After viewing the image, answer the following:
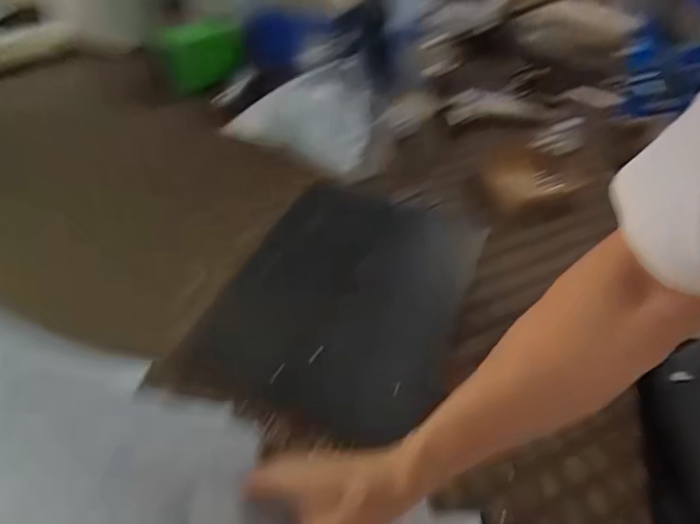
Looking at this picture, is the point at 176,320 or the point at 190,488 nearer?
the point at 190,488

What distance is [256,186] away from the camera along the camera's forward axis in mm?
840

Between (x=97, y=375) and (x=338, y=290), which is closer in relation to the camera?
(x=97, y=375)

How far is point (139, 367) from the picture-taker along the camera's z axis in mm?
533

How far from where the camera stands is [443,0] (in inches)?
53.59

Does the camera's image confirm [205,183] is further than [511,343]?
Yes

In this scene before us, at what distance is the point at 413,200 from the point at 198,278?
1.393 feet

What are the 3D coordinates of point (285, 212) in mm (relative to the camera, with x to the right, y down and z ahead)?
(-107, -82, 810)

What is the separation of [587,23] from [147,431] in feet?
4.643

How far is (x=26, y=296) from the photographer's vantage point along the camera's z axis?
90.6cm

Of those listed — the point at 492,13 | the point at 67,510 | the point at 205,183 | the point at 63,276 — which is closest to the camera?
the point at 67,510

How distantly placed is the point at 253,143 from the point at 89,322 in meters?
0.470

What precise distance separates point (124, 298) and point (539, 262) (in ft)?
2.423

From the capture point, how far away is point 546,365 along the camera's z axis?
347mm

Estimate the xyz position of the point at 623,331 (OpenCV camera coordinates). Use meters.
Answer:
(0.189, 0.048, 0.336)

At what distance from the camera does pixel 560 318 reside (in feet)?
1.162

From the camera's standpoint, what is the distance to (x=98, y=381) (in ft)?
1.578

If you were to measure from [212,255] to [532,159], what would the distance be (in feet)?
2.032

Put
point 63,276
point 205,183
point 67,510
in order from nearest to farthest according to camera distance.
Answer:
point 67,510 < point 205,183 < point 63,276

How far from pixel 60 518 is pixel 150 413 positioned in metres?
0.124

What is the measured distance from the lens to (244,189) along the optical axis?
82.8cm

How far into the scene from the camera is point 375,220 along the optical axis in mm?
854

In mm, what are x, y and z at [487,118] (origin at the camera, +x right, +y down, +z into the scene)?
(287, -299, 1016)
